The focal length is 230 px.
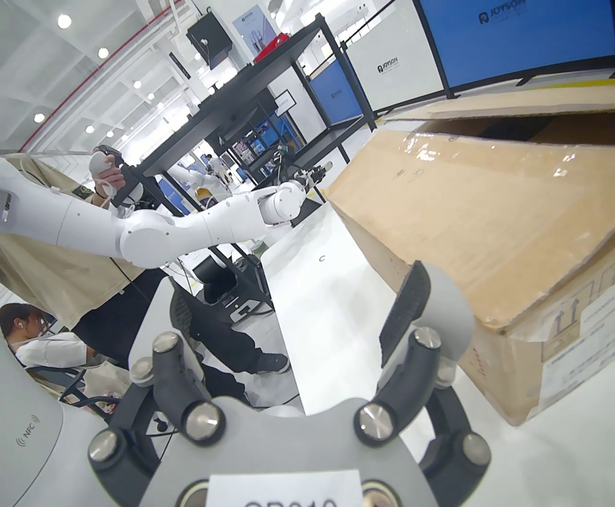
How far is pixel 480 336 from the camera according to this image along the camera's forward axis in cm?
12.5

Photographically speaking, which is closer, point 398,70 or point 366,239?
point 366,239

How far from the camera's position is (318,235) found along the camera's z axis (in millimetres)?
630

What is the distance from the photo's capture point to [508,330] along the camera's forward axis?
105 mm

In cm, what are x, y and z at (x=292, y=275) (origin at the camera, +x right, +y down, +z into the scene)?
(-2.0, 5.0, 55.1)

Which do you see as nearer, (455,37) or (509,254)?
(509,254)

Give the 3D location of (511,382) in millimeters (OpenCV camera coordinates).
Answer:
(129, 77, 134)

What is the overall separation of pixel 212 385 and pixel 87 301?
0.50 meters

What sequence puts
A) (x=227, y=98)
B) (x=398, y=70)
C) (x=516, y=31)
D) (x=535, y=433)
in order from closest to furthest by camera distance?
(x=535, y=433) < (x=227, y=98) < (x=516, y=31) < (x=398, y=70)

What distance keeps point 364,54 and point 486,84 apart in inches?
61.76

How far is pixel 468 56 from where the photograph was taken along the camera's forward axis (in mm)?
1972

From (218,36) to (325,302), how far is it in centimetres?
428.6

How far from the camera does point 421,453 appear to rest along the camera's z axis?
8.56 inches

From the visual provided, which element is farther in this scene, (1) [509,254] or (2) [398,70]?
(2) [398,70]

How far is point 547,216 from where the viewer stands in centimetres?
11.3

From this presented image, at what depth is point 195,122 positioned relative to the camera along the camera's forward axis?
68.2cm

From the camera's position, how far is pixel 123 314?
0.69 m

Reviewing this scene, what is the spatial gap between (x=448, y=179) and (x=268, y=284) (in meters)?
0.47

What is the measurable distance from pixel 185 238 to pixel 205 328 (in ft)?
1.69

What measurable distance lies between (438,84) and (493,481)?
335.1 cm

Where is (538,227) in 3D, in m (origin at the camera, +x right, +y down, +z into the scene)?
(0.125, -0.015, 0.114)

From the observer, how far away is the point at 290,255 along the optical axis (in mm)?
627

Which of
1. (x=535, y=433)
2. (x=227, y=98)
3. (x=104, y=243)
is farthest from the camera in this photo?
(x=227, y=98)
